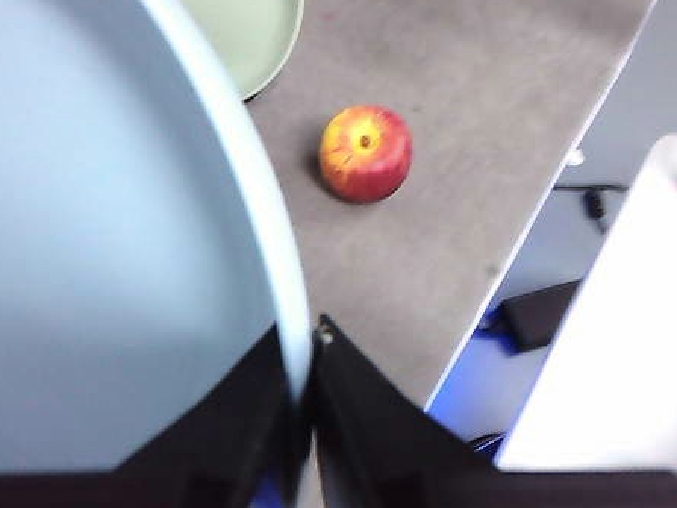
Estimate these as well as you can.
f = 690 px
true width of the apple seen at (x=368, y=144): 69 millimeters.
